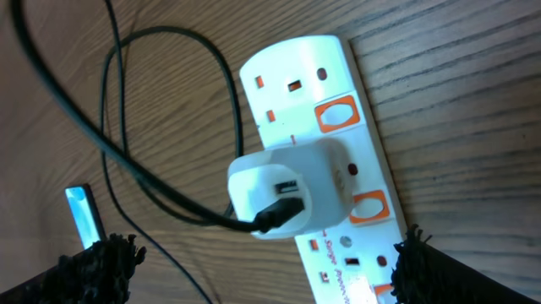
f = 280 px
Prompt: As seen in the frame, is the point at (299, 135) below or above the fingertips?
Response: Above

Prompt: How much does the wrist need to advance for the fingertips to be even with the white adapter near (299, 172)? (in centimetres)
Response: About 4.4 centimetres

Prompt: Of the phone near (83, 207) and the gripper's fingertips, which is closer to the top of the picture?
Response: The phone near (83, 207)

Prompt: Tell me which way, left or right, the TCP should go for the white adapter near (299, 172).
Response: Right

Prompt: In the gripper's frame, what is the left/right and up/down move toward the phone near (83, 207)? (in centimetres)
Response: Left 28.1 centimetres; down 17.7 centimetres

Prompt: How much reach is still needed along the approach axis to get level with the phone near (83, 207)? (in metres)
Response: About 0.264 metres

